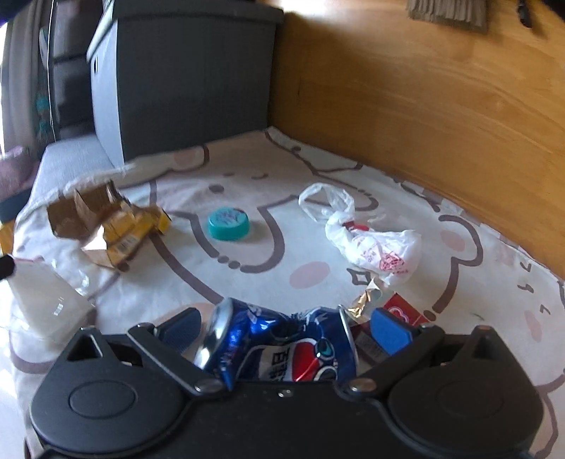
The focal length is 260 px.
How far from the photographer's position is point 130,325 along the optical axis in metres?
0.19

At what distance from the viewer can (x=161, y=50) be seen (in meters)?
0.32

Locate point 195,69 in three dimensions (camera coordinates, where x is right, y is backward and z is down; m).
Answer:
(-0.175, -0.390, -0.329)

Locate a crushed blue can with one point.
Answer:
[283,347]

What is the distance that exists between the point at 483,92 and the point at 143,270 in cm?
51.5

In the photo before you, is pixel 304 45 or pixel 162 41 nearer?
pixel 162 41

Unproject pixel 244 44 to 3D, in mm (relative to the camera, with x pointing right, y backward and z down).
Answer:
(-93, -423, -414)

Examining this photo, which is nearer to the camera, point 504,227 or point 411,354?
point 411,354

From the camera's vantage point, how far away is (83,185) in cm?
33.3

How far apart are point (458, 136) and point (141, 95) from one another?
21.09 inches

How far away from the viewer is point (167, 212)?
32.5 cm

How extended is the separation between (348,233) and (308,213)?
8.6cm

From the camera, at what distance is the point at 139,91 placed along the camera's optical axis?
0.34m

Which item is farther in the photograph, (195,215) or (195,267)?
(195,215)

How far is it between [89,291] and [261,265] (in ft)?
0.60

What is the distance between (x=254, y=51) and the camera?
44.8 cm

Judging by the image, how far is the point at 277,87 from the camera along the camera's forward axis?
1.768 feet

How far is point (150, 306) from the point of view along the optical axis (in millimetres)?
207

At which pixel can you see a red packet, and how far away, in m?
(406,311), 0.199 m

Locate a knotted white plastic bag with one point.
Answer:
[370, 240]

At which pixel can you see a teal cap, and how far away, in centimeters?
[228, 224], 29.4 centimeters
